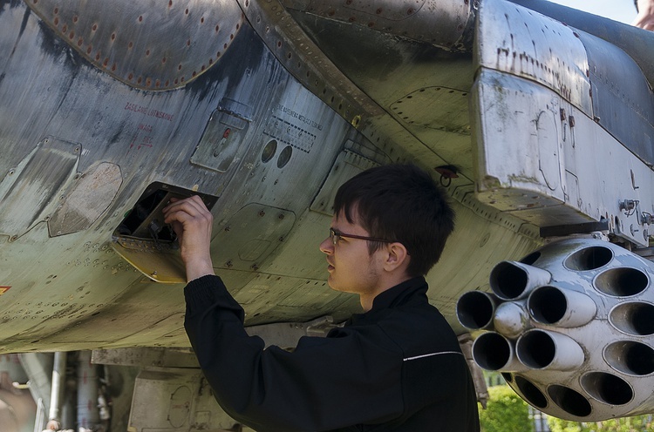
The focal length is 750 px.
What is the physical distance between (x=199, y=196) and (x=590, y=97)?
215cm

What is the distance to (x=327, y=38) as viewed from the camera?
141 inches

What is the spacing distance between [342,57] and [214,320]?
184 centimetres

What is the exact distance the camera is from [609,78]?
14.4 feet

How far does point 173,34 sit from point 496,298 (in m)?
1.71

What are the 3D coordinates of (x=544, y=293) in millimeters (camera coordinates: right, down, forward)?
(929, 330, 3213)

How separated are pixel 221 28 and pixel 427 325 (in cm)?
157

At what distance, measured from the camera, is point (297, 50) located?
362 centimetres

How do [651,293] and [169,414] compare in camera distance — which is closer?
[651,293]

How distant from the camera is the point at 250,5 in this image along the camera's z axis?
328 centimetres

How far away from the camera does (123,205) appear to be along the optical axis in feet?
10.3

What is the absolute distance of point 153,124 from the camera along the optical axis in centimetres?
299

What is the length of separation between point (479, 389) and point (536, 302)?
15.7 feet

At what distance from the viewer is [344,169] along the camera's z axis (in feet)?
13.8

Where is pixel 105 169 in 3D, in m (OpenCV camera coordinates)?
(-0.86, -0.18, 2.93)

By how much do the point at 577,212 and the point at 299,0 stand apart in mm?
1633

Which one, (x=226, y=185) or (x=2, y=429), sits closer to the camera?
(x=226, y=185)

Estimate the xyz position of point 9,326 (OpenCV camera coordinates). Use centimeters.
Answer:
(-143, 50, 338)

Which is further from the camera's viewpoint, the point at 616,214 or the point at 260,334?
the point at 260,334

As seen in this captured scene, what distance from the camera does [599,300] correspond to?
3234mm

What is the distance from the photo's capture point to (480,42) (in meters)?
3.42

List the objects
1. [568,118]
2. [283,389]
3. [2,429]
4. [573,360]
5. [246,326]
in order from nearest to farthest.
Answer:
[283,389] < [573,360] < [568,118] < [246,326] < [2,429]

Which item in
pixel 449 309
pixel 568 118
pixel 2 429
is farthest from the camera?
pixel 2 429
